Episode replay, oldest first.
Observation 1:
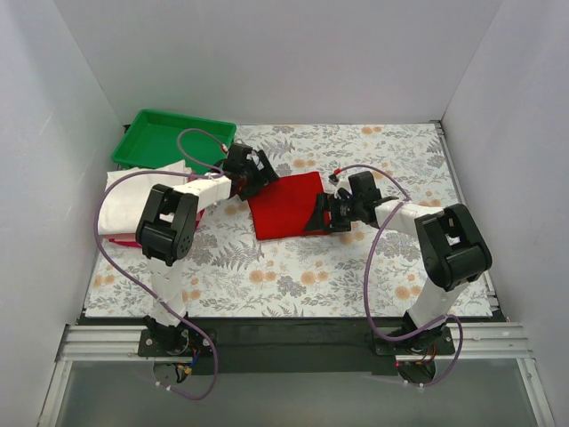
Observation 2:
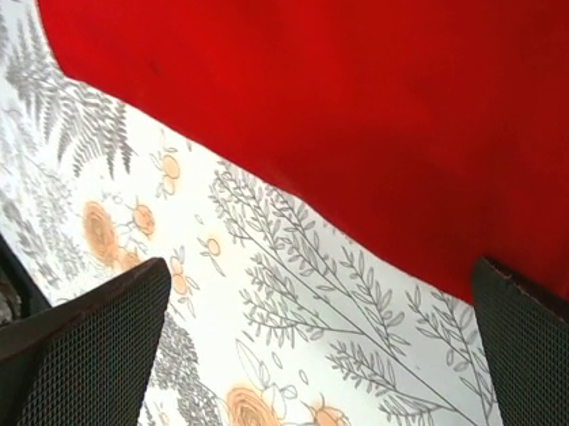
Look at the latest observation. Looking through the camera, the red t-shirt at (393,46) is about 141 mm away.
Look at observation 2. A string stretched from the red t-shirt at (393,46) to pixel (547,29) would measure 40 mm.
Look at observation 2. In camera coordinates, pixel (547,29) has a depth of 116 mm.
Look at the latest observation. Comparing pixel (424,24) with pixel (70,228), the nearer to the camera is pixel (424,24).
